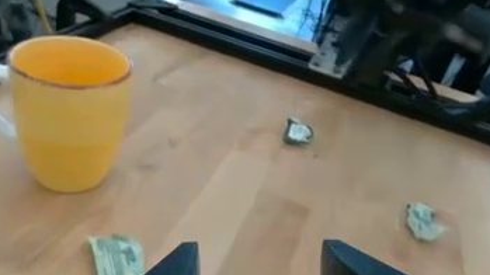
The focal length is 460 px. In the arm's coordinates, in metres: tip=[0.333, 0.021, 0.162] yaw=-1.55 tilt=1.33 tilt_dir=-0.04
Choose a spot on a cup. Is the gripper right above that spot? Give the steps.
Cup: pixel (61, 117)
Spot straight below the gripper: below the image
Offset right in the image ≈ -0.098 m
Offset up in the image ≈ 0.200 m
Image right, in the arm's axes = (cos(yaw), sin(yaw)) = (cos(-1.55), sin(-1.55)) = (0.021, -1.000)
Image up, in the arm's axes = (-sin(yaw), cos(yaw)) = (1.000, 0.021)
Move = offset right × image right + offset up × image up = -0.098 × (0.021, -1.000) + 0.200 × (1.000, 0.021) = (0.198, 0.102) m
Target = tip + move = (0.333, 0.021) + (0.198, 0.102) = (0.531, 0.123) m
Distance to move = √(0.198² + 0.102²) = 0.223 m
Lined up (within 0.02 m)? 0.223 ≥ 0.02, so no
